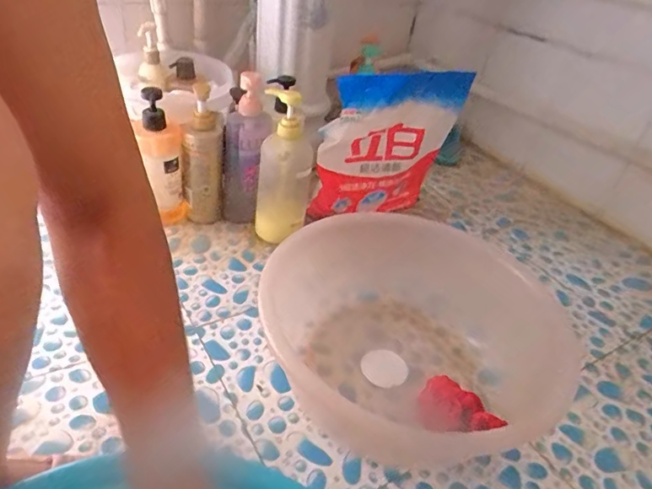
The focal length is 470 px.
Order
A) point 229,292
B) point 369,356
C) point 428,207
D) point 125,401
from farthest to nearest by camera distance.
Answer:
point 428,207, point 229,292, point 369,356, point 125,401

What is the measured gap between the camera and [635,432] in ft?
2.057

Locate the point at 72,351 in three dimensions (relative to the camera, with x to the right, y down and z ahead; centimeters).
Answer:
(-33.0, 13.9, 59.6)

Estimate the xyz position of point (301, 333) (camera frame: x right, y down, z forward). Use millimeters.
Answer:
(-36, 127, 674)

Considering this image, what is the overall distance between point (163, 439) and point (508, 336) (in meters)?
0.526

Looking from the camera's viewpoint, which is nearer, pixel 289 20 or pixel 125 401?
pixel 125 401

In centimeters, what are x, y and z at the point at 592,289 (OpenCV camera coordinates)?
(46.8, 7.9, 85.6)

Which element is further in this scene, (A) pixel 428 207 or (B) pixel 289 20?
(A) pixel 428 207

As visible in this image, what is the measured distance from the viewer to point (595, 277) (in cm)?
88.4

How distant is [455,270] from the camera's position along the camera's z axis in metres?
0.695

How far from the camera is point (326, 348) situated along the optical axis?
2.185ft

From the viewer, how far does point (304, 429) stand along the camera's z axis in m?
0.560

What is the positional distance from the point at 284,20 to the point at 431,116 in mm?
329

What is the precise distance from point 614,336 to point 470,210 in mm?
358

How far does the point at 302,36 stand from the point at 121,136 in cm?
69.2

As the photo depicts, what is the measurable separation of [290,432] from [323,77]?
30.53 inches

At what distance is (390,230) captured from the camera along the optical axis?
2.391 feet

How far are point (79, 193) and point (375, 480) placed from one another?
1.431 ft

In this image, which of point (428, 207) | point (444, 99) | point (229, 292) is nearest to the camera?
point (229, 292)

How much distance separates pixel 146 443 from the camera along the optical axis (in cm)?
27.9

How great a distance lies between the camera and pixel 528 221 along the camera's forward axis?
103.0cm

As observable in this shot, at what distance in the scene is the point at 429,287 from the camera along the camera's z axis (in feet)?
2.368

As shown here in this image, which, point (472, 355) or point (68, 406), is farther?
point (472, 355)
